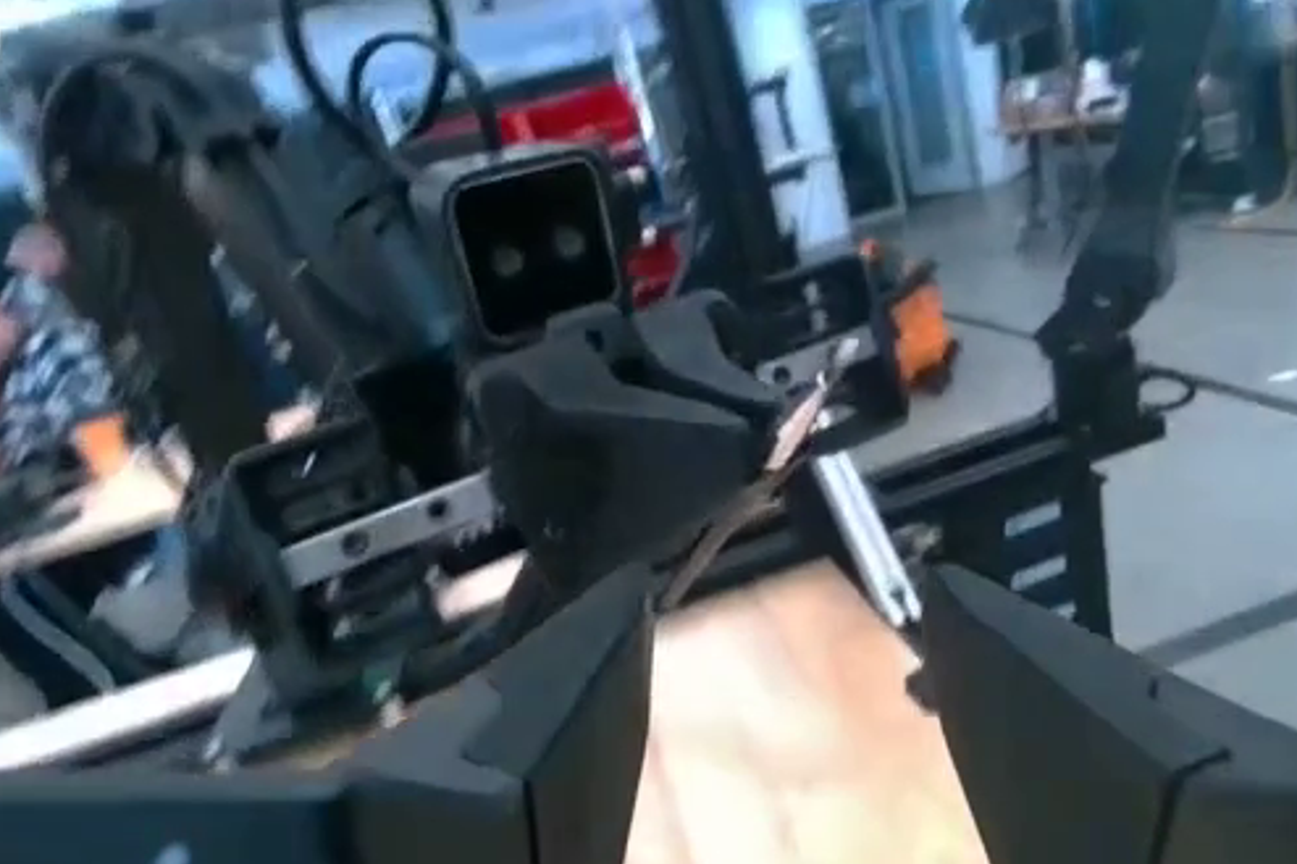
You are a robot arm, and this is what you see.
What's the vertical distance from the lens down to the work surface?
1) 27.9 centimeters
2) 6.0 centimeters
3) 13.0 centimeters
1)
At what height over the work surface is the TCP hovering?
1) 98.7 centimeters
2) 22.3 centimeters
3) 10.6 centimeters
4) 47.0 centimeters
2)
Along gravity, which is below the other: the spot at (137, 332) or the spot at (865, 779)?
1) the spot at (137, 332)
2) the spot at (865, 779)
2)
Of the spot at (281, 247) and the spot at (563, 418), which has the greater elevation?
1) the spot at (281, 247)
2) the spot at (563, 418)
1)
